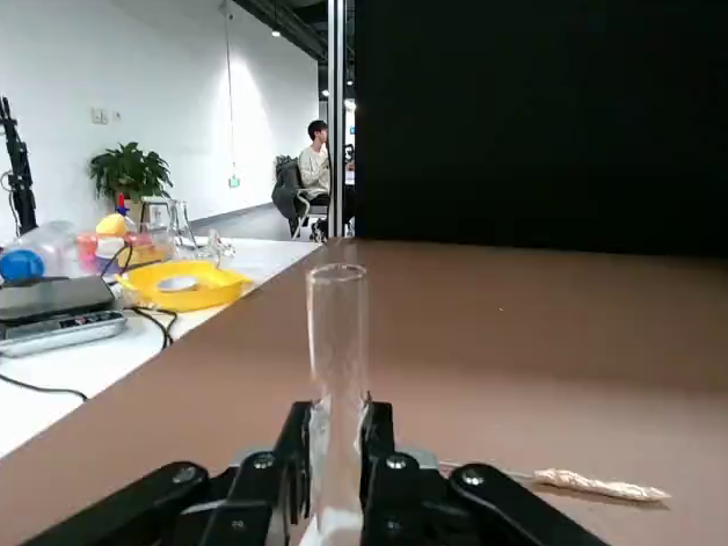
Operator: Pixel (144, 284) or pixel (158, 451): which one is farther away from the camera?
Robot: pixel (144, 284)
Operator: Is the gap between the camera and pixel (303, 370) smaller than 14 inches?
Robot: no
Operator: I need to know if pixel (423, 371) is closer than 30 inches to the camera.
Robot: yes
Operator: Could you estimate how far pixel (708, 332) is from the camera? Write numbers in words.
Robot: twenty-five inches
